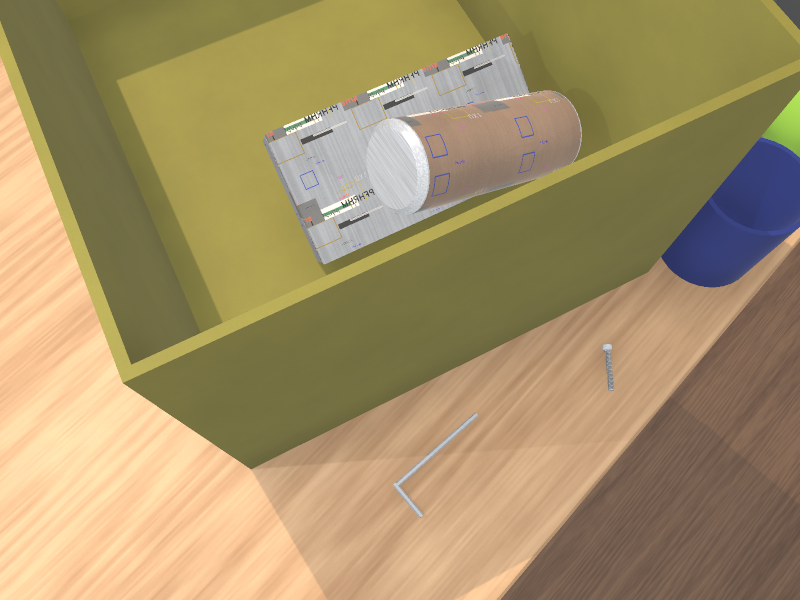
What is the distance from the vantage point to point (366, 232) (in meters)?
0.46

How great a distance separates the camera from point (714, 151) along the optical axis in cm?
32.4

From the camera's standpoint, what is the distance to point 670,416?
1366 mm

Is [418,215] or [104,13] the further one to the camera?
[104,13]

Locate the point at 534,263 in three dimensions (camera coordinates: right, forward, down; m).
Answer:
(0.066, 0.344, -0.018)

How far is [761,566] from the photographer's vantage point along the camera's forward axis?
1268 mm

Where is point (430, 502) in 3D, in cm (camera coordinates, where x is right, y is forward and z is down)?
(1.9, 43.7, 12.6)

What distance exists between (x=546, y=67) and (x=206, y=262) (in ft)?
0.90

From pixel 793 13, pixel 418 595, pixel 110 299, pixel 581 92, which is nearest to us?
pixel 110 299

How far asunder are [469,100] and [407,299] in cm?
21.6

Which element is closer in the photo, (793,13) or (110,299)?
(110,299)

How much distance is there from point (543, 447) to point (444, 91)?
24.0 cm

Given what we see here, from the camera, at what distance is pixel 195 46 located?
55.9 cm

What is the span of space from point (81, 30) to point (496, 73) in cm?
34.0

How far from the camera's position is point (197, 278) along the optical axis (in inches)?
19.18

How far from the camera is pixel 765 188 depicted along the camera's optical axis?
0.47 meters

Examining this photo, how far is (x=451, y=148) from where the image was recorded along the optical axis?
14.73 inches
